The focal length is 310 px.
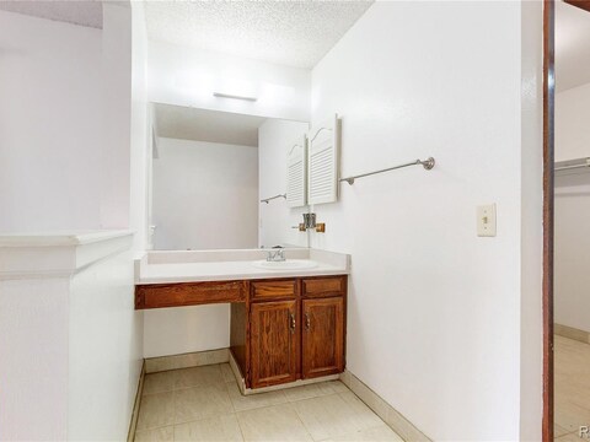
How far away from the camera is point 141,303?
5.18ft

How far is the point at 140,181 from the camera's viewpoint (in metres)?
1.75

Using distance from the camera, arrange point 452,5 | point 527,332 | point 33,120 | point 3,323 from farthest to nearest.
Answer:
1. point 33,120
2. point 452,5
3. point 527,332
4. point 3,323

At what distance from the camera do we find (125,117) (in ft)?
4.42

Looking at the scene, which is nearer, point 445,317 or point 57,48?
point 445,317

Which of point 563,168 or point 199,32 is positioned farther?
point 199,32

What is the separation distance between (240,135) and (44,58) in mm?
1332

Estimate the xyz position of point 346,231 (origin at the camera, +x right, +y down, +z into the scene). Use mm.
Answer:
(320, 69, 2080)

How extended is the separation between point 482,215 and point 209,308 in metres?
1.80

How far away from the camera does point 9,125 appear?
5.72 ft

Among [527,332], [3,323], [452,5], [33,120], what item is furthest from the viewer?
[33,120]

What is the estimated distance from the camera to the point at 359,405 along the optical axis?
1819mm

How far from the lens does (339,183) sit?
214 centimetres

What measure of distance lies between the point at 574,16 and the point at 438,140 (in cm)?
64

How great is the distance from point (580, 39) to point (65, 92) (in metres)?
2.69

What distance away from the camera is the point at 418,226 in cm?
152

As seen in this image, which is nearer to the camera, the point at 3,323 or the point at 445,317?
the point at 3,323

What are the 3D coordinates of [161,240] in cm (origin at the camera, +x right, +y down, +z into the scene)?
(-95, 13, 210)

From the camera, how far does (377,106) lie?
5.87ft

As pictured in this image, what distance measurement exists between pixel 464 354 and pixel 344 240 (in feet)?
3.10

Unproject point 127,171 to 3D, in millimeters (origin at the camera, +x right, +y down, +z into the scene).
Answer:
(-774, -228, 1346)

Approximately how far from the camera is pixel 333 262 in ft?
7.07

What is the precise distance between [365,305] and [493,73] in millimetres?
1279
